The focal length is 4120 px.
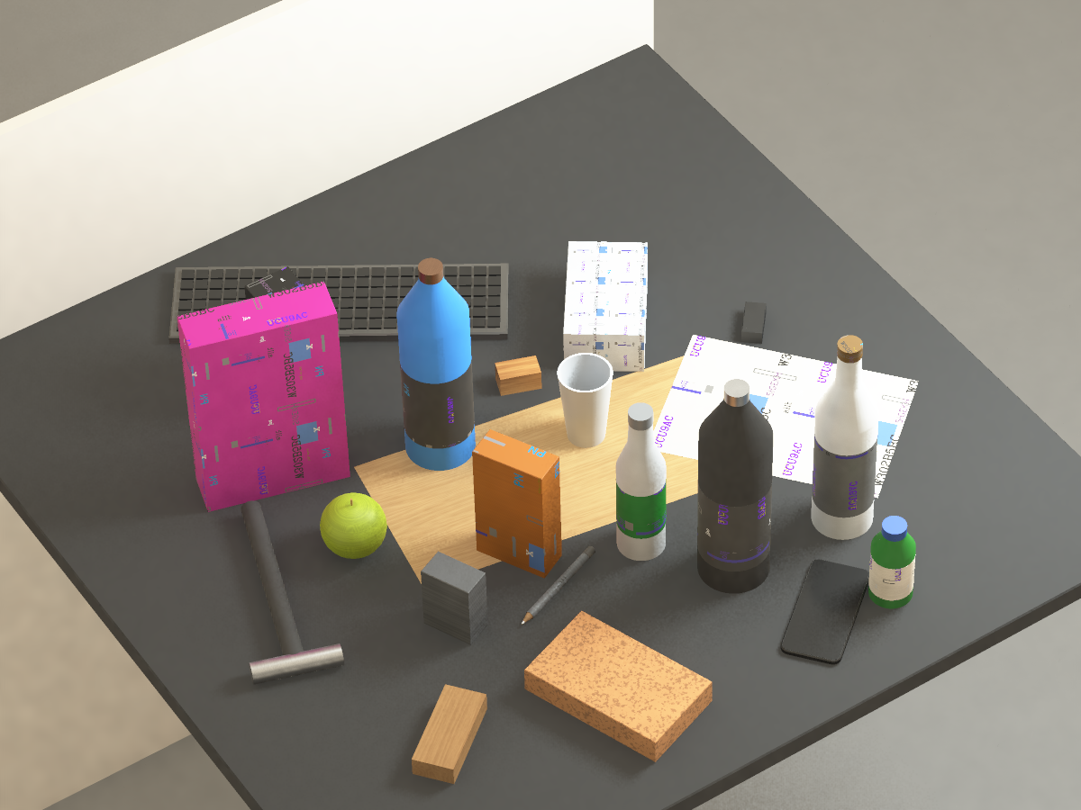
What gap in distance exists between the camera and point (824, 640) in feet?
16.118

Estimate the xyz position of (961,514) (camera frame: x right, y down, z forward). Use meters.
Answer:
(0.517, 0.134, 5.060)

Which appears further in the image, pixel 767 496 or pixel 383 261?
pixel 383 261

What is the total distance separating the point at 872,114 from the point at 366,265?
178.5 cm

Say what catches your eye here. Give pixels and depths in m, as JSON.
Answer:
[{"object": "bottle", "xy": [734, 493], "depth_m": 4.850}]

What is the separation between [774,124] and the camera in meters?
6.948

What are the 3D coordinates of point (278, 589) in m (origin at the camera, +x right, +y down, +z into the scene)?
(-0.315, 0.222, 4.965)

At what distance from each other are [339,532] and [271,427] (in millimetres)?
157

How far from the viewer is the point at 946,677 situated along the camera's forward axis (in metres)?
6.097

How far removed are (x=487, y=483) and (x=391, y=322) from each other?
428 millimetres

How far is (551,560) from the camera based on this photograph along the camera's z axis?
5.000 meters

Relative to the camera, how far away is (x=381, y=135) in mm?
5486

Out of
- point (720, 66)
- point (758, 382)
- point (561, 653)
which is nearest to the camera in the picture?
point (561, 653)

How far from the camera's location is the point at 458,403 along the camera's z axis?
16.589 ft

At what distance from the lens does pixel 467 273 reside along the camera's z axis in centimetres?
534.9

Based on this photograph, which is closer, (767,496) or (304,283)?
(767,496)

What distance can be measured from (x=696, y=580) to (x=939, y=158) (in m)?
2.044

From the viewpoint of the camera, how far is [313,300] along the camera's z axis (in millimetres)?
4934
